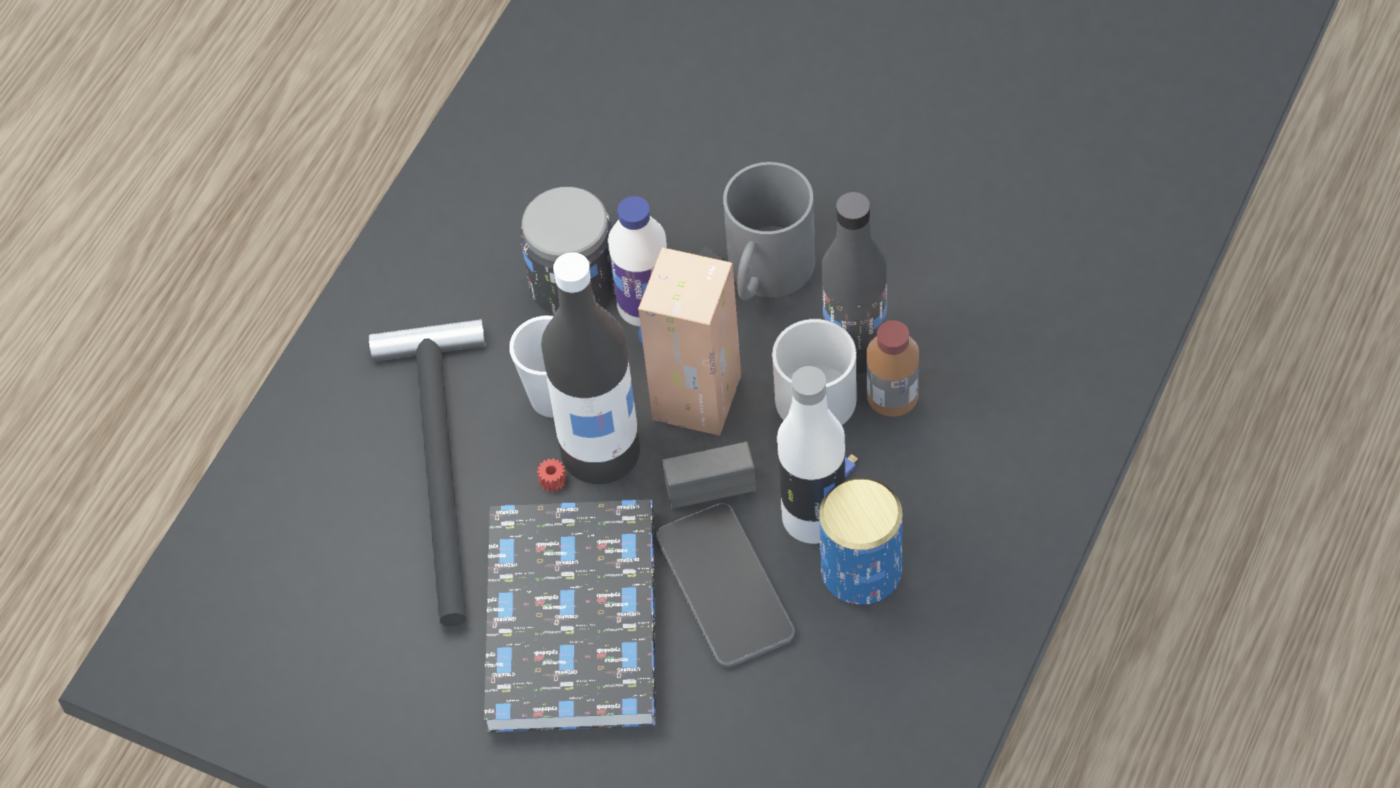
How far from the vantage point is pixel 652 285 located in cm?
257.7

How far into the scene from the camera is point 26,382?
11.540ft

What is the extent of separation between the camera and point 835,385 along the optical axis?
2.643 m

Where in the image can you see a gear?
(551, 475)

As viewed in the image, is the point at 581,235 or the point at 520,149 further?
the point at 520,149

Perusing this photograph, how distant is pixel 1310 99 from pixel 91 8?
1628mm

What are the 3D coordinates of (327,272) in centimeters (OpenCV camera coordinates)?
(-47.0, -15.3, 358.4)

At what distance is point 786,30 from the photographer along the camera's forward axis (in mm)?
2977

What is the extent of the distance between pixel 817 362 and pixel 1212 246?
413 mm

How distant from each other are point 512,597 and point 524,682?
0.088 m

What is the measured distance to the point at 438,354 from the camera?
275.3 cm

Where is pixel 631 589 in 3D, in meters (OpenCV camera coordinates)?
(-0.063, 0.179, 2.594)

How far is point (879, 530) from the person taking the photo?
2.516m

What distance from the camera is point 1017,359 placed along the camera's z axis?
2.738 metres

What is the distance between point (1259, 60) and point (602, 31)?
0.683 m

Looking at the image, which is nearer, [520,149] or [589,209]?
[589,209]

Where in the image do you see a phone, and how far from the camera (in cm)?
[725,585], 261.0 cm

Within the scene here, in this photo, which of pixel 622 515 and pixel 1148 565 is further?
pixel 1148 565

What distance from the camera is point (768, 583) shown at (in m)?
2.609
